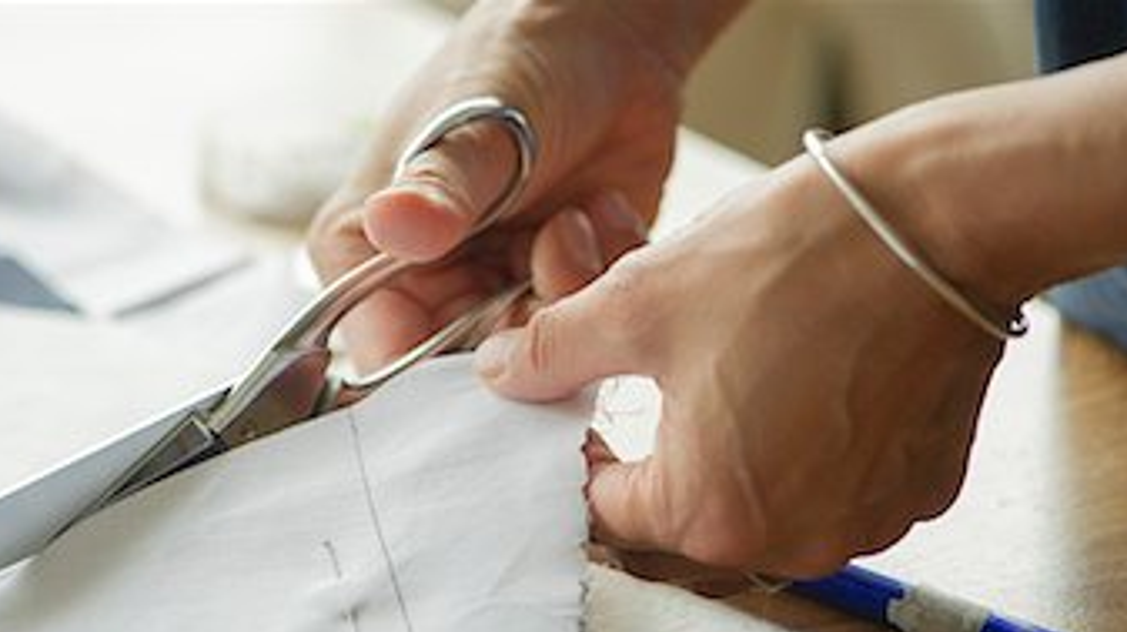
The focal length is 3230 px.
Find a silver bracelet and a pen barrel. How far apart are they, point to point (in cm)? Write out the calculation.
Silver bracelet: at (907, 249), depth ≈ 75.3 cm
Pen barrel: at (958, 626), depth ≈ 82.4 cm
Gap in the image plane ≈ 9.4 cm
Depth gap = 82.4 - 75.3 = 7.1 cm
Distance = √(gap in the image plane² + depth gap²) = √(9.4² + 7.1²) = 11.8 cm
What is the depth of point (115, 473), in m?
0.820
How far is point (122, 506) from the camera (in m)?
0.822
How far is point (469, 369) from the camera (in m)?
0.831
